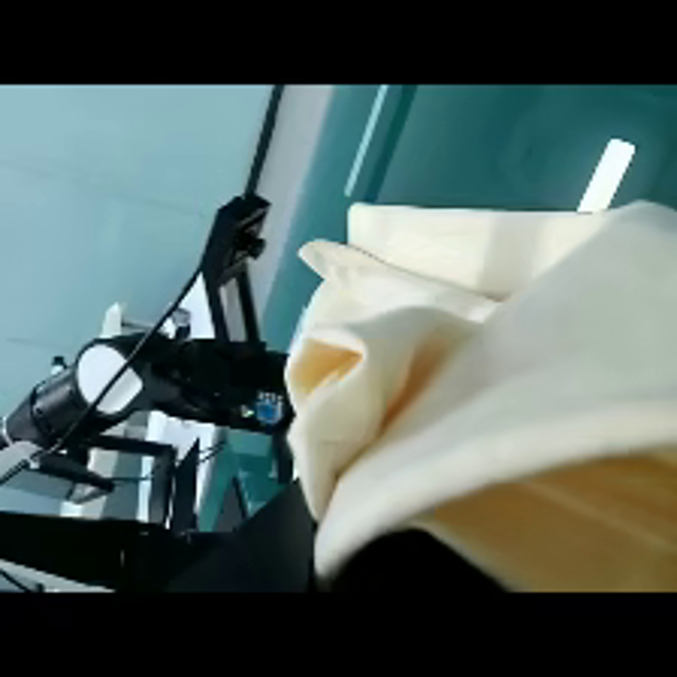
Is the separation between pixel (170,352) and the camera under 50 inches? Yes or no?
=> yes
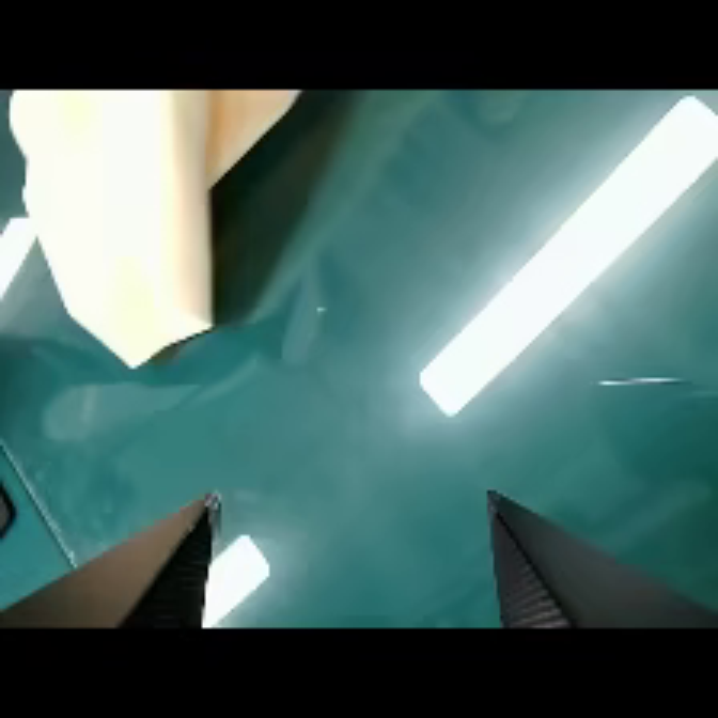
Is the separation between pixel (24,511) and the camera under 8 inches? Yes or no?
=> no
